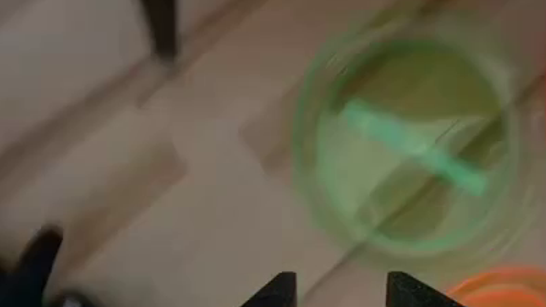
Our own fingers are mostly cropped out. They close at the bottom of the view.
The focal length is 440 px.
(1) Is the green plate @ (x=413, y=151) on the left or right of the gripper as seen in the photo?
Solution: right
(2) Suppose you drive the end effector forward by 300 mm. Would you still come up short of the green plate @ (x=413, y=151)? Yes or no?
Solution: no
